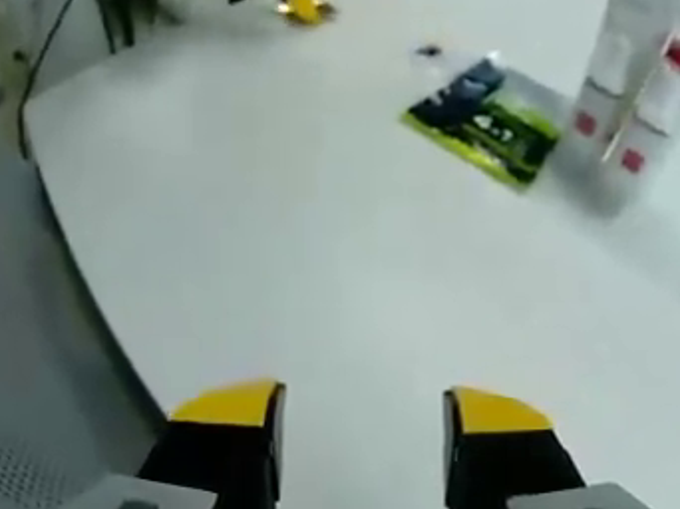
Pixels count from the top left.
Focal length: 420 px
Q: Which one's further back, the point at (28, 38) or the point at (335, 460)?
A: point at (28, 38)
Q: Depth of the point at (663, 140) from the viewer, in centimetres? A rough figure will do. Just the number.
A: 20
Q: depth from camera for the point at (625, 62)
I need it in centimetres. A rough figure will do. Just the number.
A: 21
Q: Distance, the point at (335, 460) to the point at (28, 38), in centimetres? A rough figure will do. Just the number.
A: 180
